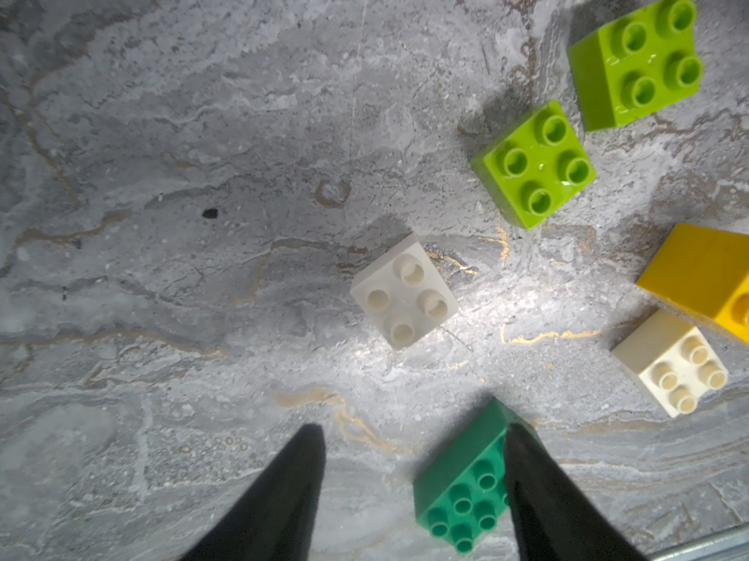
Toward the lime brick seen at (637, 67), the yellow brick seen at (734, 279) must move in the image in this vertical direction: up.
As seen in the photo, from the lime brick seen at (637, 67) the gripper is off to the left.
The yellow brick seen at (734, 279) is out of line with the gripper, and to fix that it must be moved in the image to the left.
